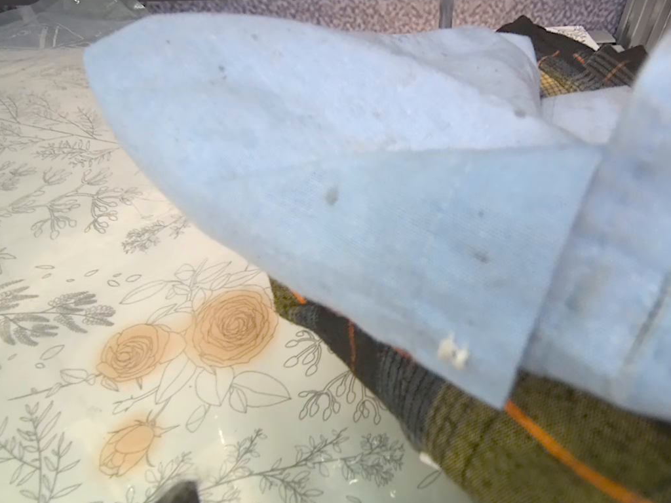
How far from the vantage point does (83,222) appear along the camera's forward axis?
266mm

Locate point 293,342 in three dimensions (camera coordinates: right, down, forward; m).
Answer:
(-0.017, 0.038, 0.203)

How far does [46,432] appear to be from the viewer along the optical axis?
19.3cm

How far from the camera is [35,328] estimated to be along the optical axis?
225 mm

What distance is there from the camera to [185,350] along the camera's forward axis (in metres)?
0.208

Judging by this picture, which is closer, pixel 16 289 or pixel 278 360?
pixel 278 360

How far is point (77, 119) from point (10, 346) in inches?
6.56

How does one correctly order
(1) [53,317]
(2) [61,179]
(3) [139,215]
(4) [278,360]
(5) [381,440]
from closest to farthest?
(5) [381,440] < (4) [278,360] < (1) [53,317] < (3) [139,215] < (2) [61,179]

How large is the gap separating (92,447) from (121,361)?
1.33 inches

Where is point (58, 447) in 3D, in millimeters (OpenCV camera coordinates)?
(-102, 70, 188)

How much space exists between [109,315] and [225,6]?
289mm

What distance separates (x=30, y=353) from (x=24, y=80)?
238 mm

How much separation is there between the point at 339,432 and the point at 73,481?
96mm

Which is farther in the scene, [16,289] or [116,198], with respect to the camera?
[116,198]

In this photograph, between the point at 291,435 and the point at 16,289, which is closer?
the point at 291,435

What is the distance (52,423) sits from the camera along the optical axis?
194mm

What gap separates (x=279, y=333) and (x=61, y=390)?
89mm

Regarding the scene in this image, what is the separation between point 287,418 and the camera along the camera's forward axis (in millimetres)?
182

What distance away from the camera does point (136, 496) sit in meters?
0.172

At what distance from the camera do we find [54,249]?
25.6cm

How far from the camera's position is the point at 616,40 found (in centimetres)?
40.2

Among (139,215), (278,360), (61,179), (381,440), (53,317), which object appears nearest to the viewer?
(381,440)

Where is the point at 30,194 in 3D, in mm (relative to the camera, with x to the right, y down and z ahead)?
(-169, -30, 285)
